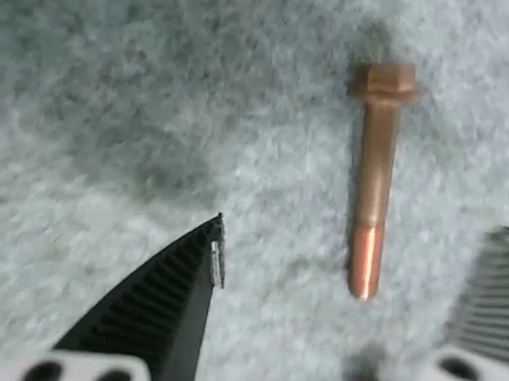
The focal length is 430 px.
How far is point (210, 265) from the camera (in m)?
0.118
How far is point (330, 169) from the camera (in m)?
0.135
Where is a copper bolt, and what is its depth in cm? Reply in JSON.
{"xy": [373, 177], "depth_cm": 12.9}
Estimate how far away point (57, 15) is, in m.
0.111
